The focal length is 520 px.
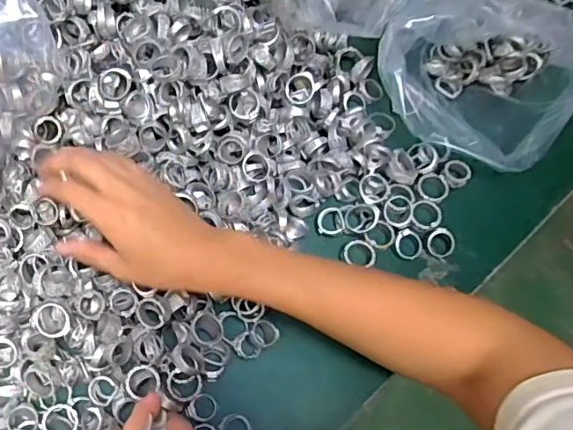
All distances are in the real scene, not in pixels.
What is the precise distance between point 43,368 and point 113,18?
28.7 cm

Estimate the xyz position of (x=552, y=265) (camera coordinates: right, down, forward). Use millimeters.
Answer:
(636, 134, 1455)

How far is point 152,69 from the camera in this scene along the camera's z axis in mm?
422

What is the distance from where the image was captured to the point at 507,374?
352 millimetres

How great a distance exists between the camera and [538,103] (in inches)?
20.67

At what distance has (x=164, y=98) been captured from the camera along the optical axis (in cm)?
42.7

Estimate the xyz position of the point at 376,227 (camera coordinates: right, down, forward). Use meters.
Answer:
(0.074, 0.013, 0.485)

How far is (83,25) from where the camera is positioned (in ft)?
1.337

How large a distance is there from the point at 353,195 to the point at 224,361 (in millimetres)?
186

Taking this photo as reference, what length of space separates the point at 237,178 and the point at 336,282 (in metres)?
0.132

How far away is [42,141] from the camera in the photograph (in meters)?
0.398

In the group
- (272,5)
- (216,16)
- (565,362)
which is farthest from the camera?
(272,5)

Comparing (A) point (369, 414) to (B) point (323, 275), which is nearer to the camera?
(B) point (323, 275)

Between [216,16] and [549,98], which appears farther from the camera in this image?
[549,98]

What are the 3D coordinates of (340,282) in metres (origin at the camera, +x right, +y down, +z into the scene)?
(0.034, 0.048, 0.376)

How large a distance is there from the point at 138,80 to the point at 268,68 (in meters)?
0.114

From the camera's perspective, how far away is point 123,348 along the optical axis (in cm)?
38.3

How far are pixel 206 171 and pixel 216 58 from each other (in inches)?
3.61

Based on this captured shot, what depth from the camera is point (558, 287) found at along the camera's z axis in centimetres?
147.6

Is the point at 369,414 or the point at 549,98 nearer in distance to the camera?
the point at 549,98

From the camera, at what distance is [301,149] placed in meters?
0.487

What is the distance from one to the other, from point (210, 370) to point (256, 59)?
10.29 inches

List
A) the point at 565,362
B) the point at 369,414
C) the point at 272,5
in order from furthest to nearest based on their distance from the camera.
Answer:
the point at 369,414, the point at 272,5, the point at 565,362
